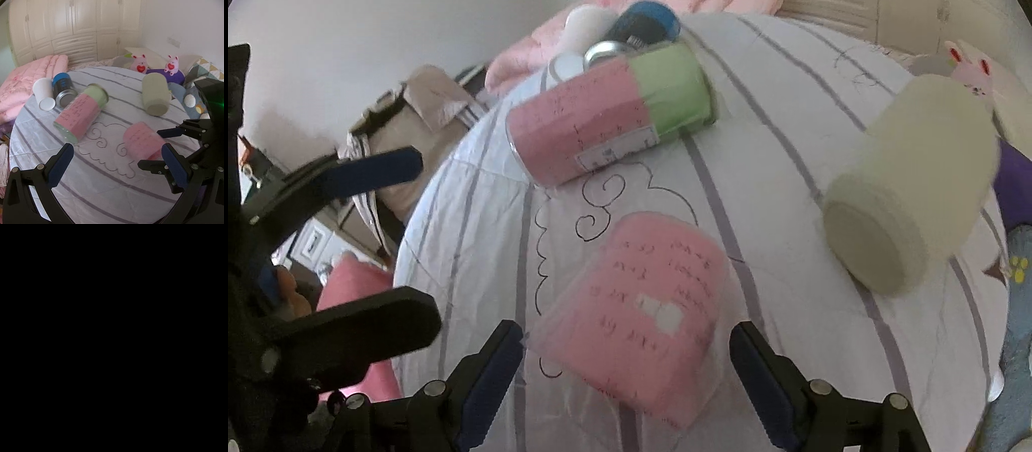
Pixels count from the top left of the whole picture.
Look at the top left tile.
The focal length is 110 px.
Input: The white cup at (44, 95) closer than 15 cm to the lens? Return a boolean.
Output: false
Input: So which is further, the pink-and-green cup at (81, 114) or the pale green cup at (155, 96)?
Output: Measured from the camera, the farther of the pink-and-green cup at (81, 114) and the pale green cup at (155, 96) is the pale green cup.
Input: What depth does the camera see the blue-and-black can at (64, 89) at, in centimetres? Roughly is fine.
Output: From the viewpoint of this photo, the blue-and-black can at (64, 89) is 24 cm away.
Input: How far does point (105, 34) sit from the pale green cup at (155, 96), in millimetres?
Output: The direct distance between the pale green cup at (155, 96) and point (105, 34) works out to 1860 mm.
